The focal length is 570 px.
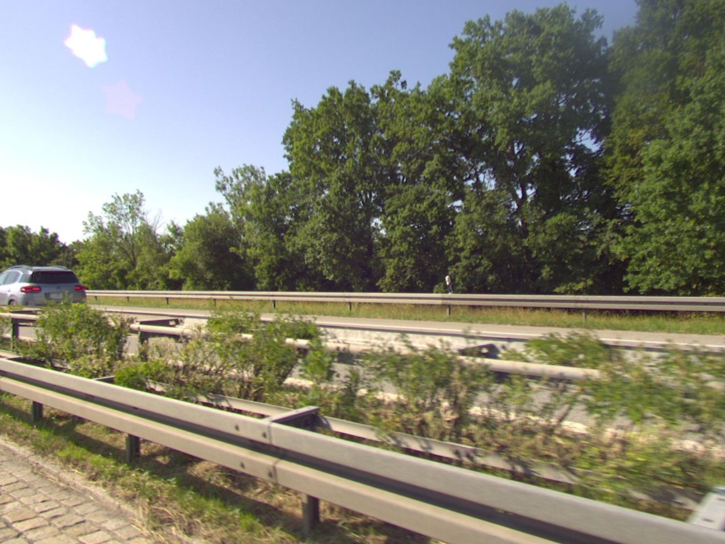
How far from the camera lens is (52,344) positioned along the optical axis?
388 inches

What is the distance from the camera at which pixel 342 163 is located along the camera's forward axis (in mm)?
47597

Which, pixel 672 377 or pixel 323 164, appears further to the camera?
pixel 323 164

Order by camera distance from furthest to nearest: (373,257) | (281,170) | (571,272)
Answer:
1. (281,170)
2. (373,257)
3. (571,272)

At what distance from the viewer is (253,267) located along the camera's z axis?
55691 millimetres

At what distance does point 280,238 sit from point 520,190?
75.8ft

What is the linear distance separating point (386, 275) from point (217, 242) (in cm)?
2140

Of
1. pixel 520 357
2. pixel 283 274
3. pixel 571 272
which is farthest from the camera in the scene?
pixel 283 274

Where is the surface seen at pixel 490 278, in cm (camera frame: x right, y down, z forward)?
(830, 38, 3771)

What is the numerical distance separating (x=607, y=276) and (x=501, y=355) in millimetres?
36946

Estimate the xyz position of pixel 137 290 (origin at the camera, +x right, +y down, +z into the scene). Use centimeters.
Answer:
(-546, 44, 1378)

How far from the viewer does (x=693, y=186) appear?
23698 mm

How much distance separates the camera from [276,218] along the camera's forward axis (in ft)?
178

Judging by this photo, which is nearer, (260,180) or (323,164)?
(323,164)

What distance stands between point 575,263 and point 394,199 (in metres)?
14.0

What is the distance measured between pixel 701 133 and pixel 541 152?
18.0 meters

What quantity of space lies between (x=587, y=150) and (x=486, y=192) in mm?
7507

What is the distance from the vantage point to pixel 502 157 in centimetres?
3866

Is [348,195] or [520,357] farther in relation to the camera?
[348,195]

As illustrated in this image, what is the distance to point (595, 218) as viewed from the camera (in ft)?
118

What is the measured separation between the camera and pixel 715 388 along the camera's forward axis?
252 centimetres

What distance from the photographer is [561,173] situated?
3870 centimetres

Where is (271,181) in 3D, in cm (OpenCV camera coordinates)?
(-911, -880, 5703)
